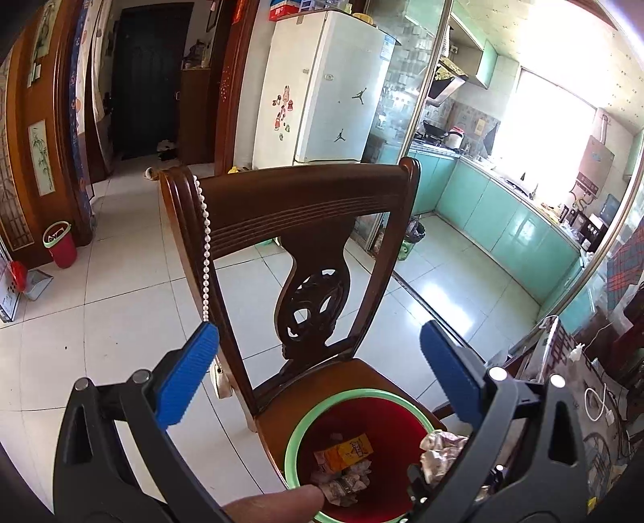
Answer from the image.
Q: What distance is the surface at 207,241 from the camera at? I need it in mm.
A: 219 millimetres
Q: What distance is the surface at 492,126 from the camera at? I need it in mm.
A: 2165 millimetres
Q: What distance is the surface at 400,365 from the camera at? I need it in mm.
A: 1119 millimetres
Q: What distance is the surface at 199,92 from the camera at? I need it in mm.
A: 1908 millimetres
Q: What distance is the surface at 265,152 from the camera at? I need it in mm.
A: 1463 millimetres
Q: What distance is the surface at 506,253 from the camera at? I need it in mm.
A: 2048 millimetres
